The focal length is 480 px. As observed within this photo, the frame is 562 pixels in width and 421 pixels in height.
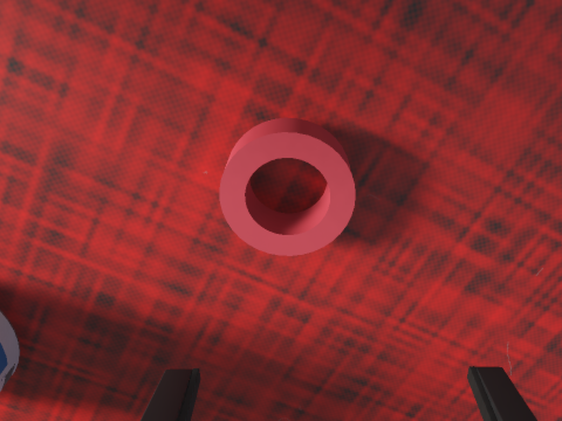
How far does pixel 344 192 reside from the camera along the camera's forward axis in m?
0.179

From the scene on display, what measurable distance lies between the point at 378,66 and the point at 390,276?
9.4 centimetres

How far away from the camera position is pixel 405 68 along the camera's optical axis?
0.578 ft

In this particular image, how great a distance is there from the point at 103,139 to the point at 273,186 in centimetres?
6.9

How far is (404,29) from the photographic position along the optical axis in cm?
17.0

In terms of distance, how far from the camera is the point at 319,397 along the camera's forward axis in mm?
252

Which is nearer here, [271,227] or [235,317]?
[271,227]

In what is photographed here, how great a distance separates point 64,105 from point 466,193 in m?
0.163

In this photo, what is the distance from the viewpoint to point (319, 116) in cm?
18.6

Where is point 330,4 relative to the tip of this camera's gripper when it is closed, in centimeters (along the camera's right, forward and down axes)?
(0.4, 4.5, -11.4)

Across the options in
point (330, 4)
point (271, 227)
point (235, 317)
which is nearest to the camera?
point (330, 4)

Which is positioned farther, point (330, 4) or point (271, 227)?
point (271, 227)

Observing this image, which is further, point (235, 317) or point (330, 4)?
point (235, 317)

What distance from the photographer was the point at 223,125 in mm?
189

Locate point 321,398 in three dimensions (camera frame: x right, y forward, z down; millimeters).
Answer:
(21, 252, 99)

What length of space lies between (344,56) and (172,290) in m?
0.128

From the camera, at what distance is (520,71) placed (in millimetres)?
175

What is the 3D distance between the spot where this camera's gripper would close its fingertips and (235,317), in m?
0.113

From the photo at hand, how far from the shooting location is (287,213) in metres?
0.205

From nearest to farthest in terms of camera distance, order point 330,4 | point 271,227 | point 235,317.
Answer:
point 330,4, point 271,227, point 235,317

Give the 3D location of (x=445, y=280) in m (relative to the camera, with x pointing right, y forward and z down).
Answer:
(0.076, 0.217, 0.032)

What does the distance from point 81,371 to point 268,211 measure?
0.435ft

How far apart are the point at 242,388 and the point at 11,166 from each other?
0.150 m

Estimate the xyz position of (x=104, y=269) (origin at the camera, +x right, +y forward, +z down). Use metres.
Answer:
(-0.078, 0.220, 0.026)

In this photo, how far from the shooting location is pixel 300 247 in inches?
7.47
